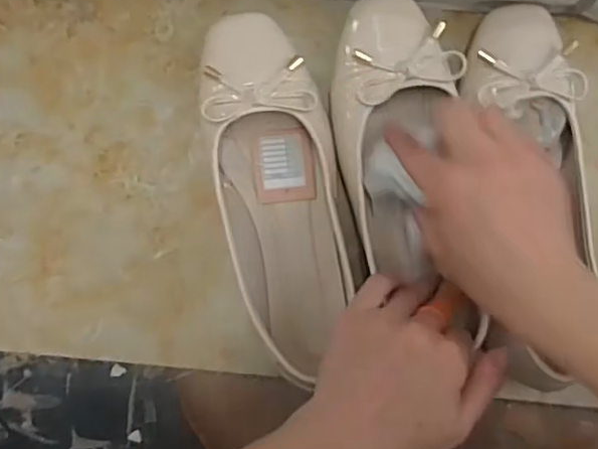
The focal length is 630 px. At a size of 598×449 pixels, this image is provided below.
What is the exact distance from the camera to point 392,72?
39.6 centimetres

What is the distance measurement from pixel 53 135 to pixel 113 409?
0.649ft

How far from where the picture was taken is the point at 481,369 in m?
0.36

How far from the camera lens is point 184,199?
17.44 inches

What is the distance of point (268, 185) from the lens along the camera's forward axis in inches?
16.98

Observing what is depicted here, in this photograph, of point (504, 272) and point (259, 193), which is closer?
point (504, 272)

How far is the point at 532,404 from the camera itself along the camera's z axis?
1.484ft

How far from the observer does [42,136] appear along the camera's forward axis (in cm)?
43.7

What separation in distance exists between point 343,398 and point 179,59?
0.839 feet

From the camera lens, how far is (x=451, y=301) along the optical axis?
1.310ft

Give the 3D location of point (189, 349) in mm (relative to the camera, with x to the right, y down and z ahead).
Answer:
(-77, 88, 441)

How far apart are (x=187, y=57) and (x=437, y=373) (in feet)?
0.88

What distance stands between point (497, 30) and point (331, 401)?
0.27m

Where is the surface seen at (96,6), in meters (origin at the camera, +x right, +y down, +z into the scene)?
(-0.143, -0.154, 0.442)

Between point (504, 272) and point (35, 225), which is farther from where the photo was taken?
point (35, 225)

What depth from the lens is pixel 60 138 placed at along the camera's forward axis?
0.44 meters

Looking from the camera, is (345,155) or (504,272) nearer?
(504,272)

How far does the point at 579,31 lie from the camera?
0.45 meters

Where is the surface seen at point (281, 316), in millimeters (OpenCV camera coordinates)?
(-12, 62, 427)

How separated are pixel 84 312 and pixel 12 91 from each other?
0.534 ft

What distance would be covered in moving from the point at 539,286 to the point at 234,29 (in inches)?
9.73
